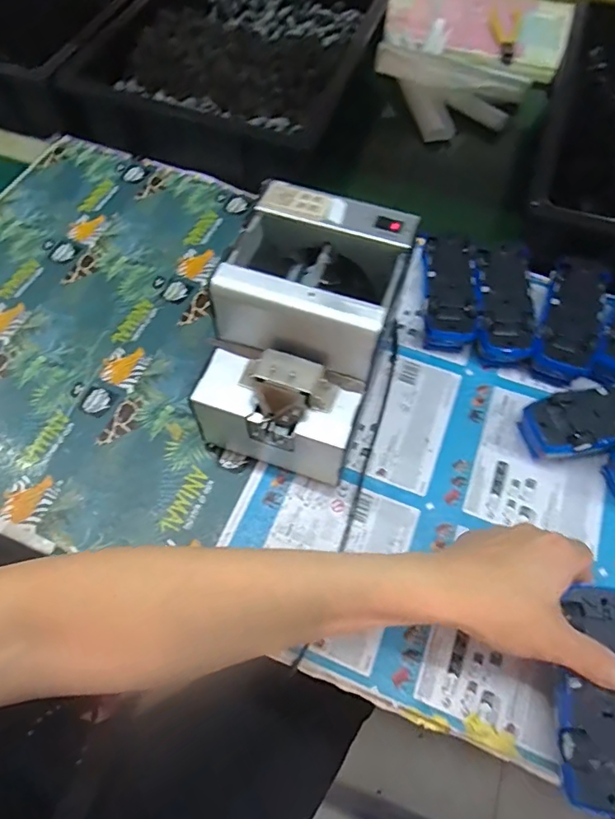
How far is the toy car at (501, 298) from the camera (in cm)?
49.0
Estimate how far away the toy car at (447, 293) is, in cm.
49.9
